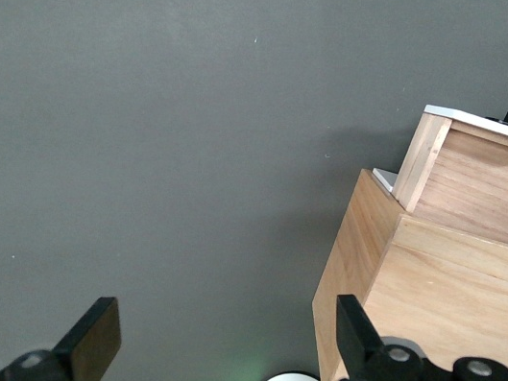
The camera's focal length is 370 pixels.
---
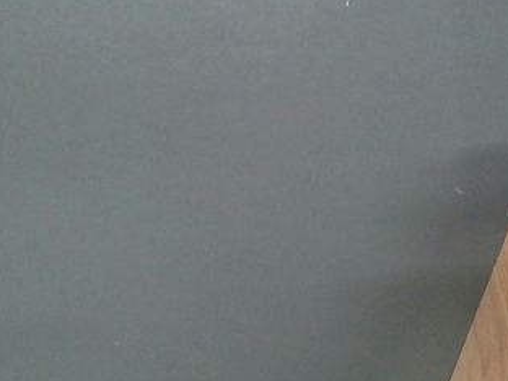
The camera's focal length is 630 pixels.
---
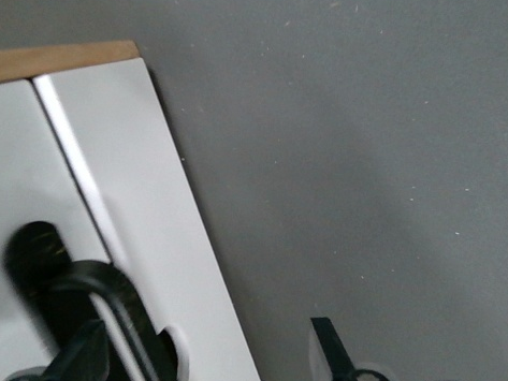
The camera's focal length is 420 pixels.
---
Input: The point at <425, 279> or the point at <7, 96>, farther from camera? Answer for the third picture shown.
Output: The point at <425, 279>
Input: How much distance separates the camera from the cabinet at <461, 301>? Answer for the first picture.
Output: Roughly 0.403 meters
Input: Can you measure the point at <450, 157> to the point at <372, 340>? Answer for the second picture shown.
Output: Roughly 0.208 meters
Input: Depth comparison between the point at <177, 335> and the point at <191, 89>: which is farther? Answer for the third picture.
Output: The point at <191, 89>
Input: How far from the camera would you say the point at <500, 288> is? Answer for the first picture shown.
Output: Roughly 0.394 meters
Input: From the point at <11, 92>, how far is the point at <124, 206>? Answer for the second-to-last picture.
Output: Roughly 0.155 meters
